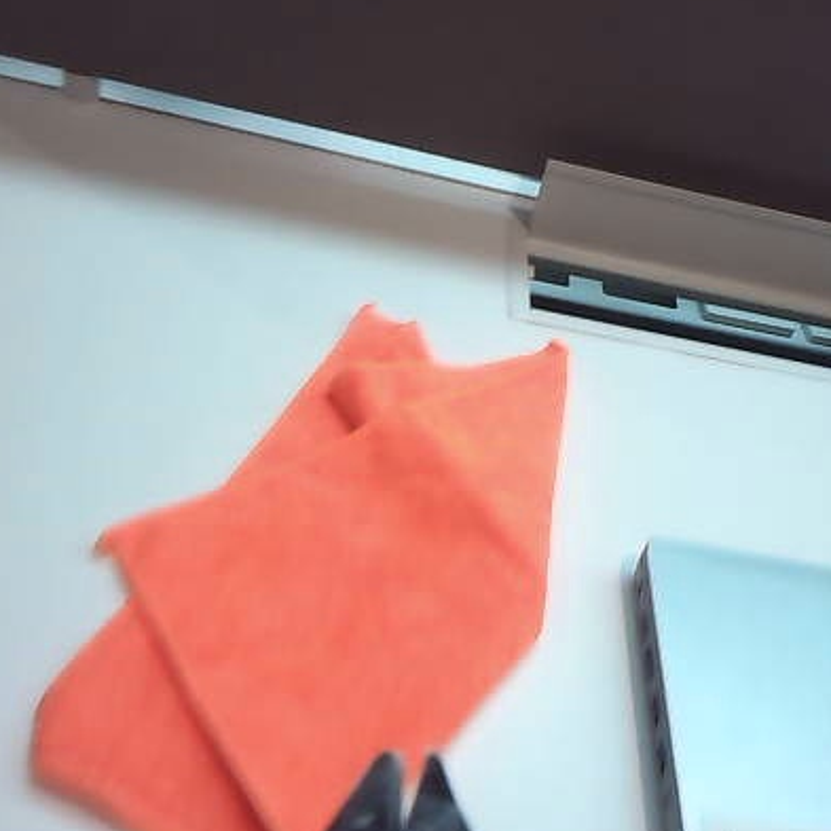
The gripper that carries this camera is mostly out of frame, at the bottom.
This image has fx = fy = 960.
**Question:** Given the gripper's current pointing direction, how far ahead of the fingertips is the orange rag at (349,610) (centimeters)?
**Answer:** 24.3 cm ahead.

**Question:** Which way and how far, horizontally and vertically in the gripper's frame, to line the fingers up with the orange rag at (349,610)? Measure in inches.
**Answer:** It's 2.2 in left and 7.4 in down in the gripper's frame.

